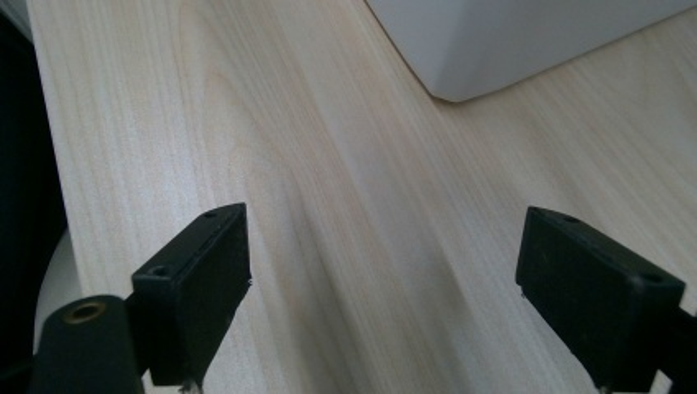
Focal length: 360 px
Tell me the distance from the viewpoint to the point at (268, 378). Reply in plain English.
Somewhere near 0.117 metres.

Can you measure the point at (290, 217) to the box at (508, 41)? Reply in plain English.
Around 0.096 metres, point to point.

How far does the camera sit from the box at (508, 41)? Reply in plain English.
Maybe 0.116 metres.

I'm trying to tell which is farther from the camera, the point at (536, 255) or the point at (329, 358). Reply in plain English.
The point at (329, 358) is further.

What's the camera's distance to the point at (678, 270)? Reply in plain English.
Roughly 0.130 metres.

